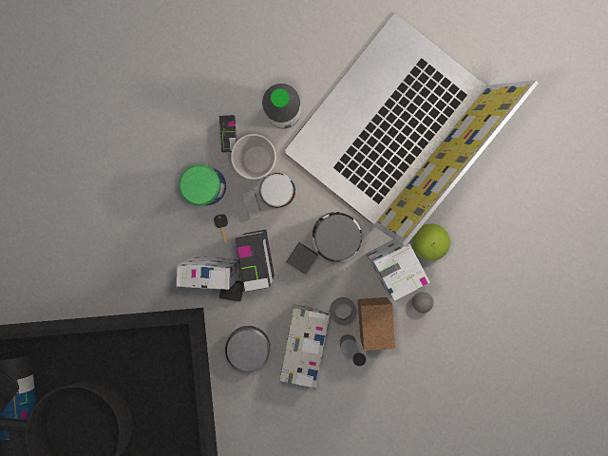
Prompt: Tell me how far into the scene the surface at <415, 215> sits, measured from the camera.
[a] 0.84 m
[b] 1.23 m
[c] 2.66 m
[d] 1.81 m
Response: b

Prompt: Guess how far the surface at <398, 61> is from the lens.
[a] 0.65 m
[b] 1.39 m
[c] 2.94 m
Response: b

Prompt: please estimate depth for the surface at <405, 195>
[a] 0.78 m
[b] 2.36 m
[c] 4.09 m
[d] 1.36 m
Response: d

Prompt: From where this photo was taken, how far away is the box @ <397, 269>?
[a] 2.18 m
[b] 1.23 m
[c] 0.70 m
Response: b

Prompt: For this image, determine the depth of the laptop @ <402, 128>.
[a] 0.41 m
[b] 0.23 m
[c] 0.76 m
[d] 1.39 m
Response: d

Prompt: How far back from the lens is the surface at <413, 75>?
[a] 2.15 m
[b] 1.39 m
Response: b

